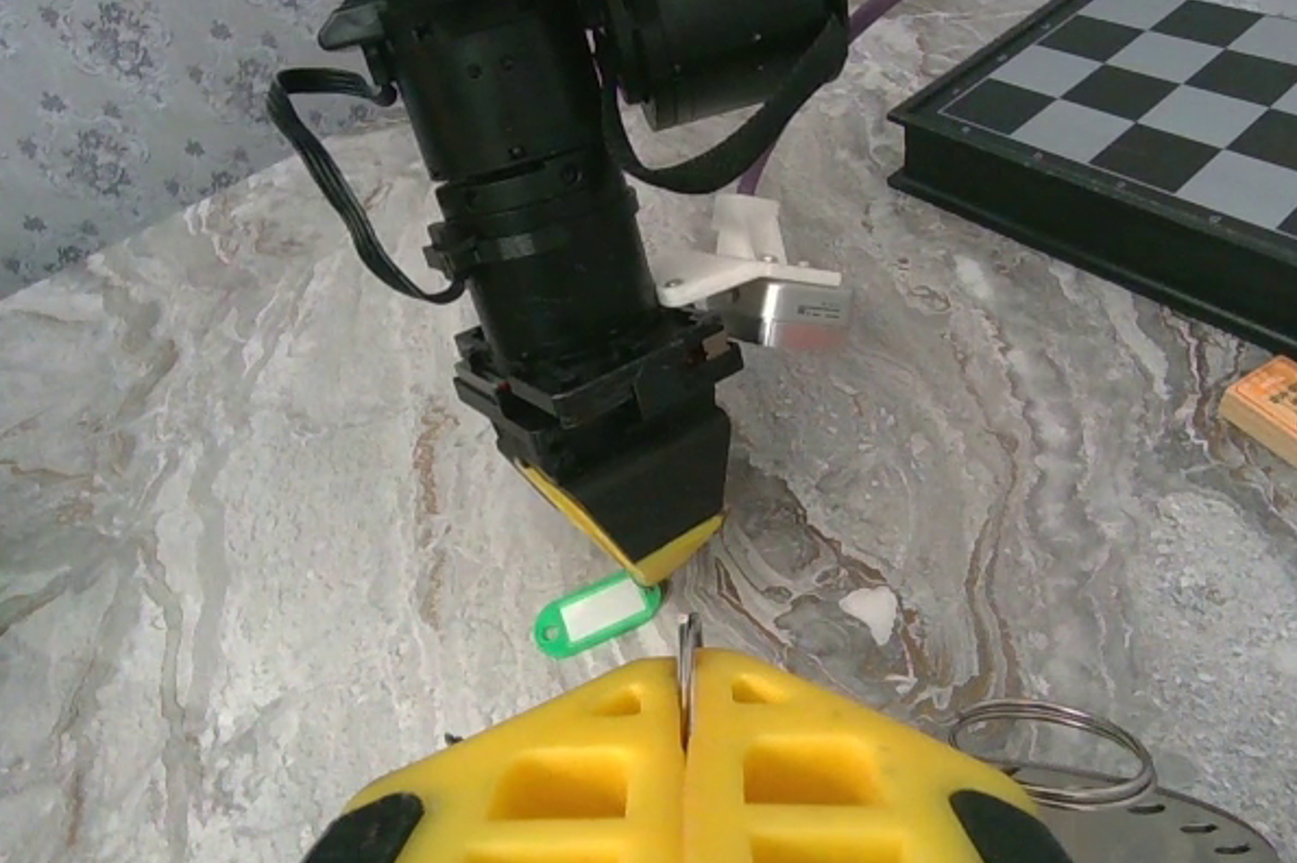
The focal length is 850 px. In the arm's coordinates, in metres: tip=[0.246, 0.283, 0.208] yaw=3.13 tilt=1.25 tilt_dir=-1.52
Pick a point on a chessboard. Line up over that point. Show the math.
Chessboard: at (1167, 142)
Where the gripper would land: below the image
Gap right in the image: about 0.201 m
Gap up in the image: about 0.301 m
Image right, in the arm's axes = (cos(yaw), sin(yaw)) = (cos(3.13), sin(3.13)) = (-1.000, 0.012)
Image up, in the arm's axes = (-sin(yaw), cos(yaw)) = (-0.012, -1.000)
Move = gap right * image right + gap up * image up = 0.201 * (-1.000, 0.012) + 0.301 * (-0.012, -1.000) = (-0.205, -0.299) m
Goal = tip + move = (0.246, 0.283) + (-0.205, -0.299) = (0.041, -0.016) m
Length of the move = sqrt((-0.205)^2 + (-0.299)^2) = 0.363 m
Lined up to begin with (within 0.02 m)? 0.363 >= 0.02, so no
